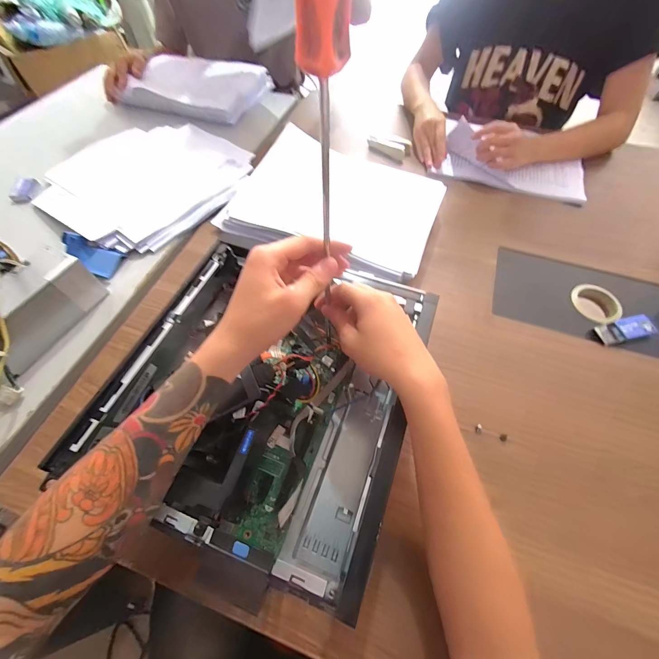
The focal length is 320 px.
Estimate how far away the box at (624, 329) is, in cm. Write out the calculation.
Edges: (596, 337), (654, 324)
True size: about 8.4 cm
Apparent size = sqrt((654 - 596)^2 + (337 - 324)^2) = 59 px
Depth = focal length * true size / apparent size = 320 * 8.4 / 59 = 45.6 cm
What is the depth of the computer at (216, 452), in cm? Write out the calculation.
Edges: (40, 464), (372, 565)
True size: about 39.7 cm
Apparent size = sqrt((372 - 40)^2 + (565 - 464)^2) = 347 px
Depth = focal length * true size / apparent size = 320 * 39.7 / 347 = 36.6 cm
